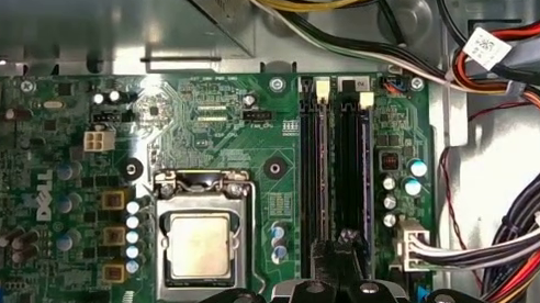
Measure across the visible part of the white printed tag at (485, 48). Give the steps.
True size ~ 1.3 cm
Endpoints: (470, 38), (502, 60)
Size in the image = sqrt((502 - 470)**2 + (60 - 38)**2) = 39 px
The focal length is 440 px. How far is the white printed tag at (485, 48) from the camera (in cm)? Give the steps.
Distance = focal length * true size / size in the image = 440 * 1.3 / 39 = 14.7 cm
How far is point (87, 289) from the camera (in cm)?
22.2
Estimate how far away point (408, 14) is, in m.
0.239
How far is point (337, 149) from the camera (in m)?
0.221
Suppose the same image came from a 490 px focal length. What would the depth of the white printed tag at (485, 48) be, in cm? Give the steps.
Distance = focal length * true size / size in the image = 490 * 1.3 / 39 = 16.3 cm
